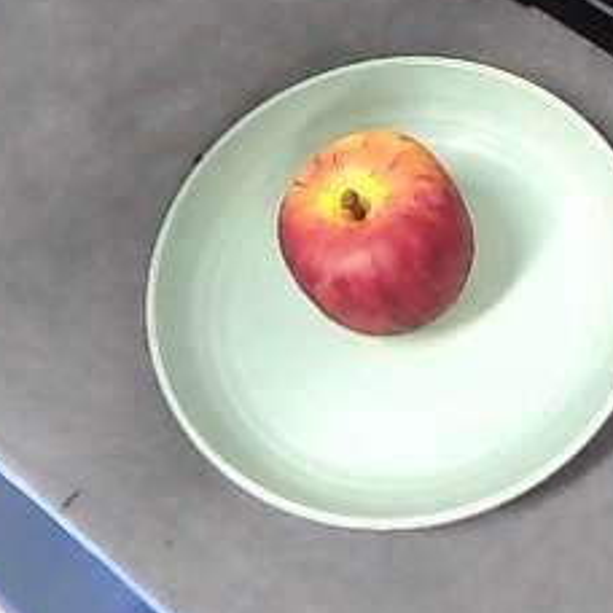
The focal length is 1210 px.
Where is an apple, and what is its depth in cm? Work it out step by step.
Position in the image: (377, 232)
Endpoints: (322, 152), (433, 317)
Size in the image = √((433 - 322)² + (317 - 152)²) = 199 px
Real size ≈ 7.3 cm
Distance from the camera = focal length · real size / size in the image = 1210 · 7.3 / 199 = 44.4 cm
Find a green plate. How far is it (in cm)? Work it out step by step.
Position in the image: (431, 426)
Endpoints: (223, 469), (577, 116)
Size in the image = √((577 - 223)² + (469 - 116)²) = 500 px
Real size ≈ 19.8 cm
Distance from the camera = focal length · real size / size in the image = 1210 · 19.8 / 500 = 47.9 cm
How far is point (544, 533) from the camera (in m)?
0.463
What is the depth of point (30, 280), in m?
0.529
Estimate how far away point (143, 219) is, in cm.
52.9
